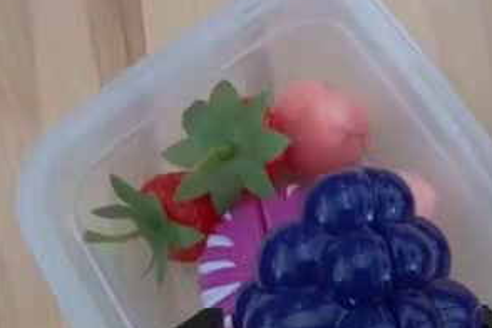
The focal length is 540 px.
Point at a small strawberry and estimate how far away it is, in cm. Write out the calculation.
Pixel: (174, 225)
Edges: (121, 199), (203, 245)
Span in the image = sqrt((203 - 121)^2 + (245 - 199)^2) = 94 px
True span: about 2.9 cm
Distance from the camera = focal length * true span / span in the image = 540 * 2.9 / 94 = 16.7 cm
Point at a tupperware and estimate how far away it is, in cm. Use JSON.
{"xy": [308, 25], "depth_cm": 16.5}
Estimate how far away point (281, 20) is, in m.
0.16
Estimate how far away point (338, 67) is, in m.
0.18
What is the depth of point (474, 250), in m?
0.19
